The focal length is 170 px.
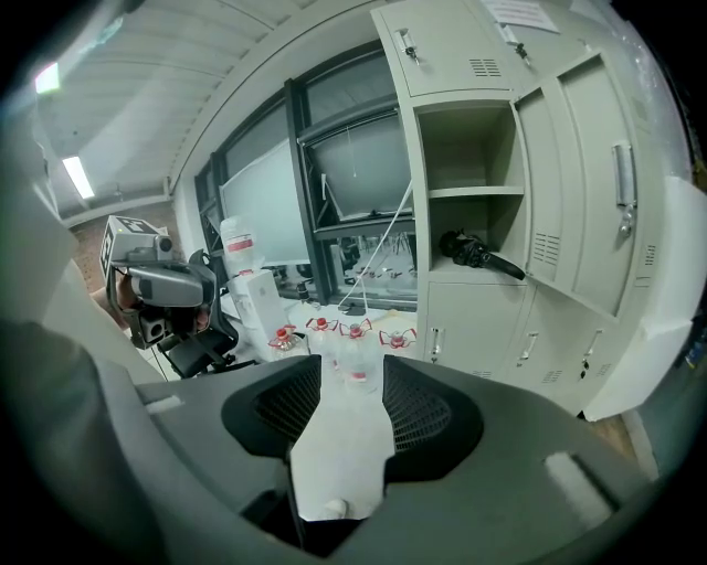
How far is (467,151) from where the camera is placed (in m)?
0.534

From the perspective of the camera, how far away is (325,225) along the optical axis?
58.06 inches

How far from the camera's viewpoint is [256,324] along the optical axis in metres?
1.222

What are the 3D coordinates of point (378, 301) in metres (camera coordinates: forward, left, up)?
(1.393, -0.204, -0.196)

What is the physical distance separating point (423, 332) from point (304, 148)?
1572 mm

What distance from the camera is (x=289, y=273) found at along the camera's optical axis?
189.7 cm

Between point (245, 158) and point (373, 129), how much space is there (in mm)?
1720

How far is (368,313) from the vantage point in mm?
1309

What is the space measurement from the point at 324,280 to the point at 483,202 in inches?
52.25

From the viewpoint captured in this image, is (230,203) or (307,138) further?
(230,203)

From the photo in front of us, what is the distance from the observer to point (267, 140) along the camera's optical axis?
1.408 meters

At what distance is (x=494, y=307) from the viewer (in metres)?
0.365

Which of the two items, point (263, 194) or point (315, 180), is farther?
point (263, 194)

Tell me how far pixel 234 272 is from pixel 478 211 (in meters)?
1.620

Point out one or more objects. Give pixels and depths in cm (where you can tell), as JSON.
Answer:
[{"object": "pale grey metal locker", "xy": [470, 66]}, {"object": "black folded umbrella", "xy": [482, 255], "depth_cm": 36.5}]

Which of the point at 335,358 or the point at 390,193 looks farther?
the point at 390,193

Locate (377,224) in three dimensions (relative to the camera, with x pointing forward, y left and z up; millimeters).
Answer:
(1094, -156, 367)

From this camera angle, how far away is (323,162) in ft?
4.245
